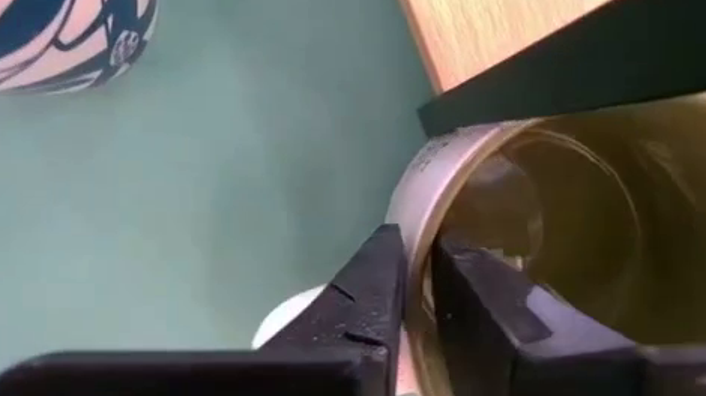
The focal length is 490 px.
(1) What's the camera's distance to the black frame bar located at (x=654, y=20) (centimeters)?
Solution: 4.9
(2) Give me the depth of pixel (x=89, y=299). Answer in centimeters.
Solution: 18.2
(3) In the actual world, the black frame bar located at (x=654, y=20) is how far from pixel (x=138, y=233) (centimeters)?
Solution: 17.2
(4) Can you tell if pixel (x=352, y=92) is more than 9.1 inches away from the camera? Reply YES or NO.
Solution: NO
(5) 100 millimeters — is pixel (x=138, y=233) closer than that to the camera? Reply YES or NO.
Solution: NO
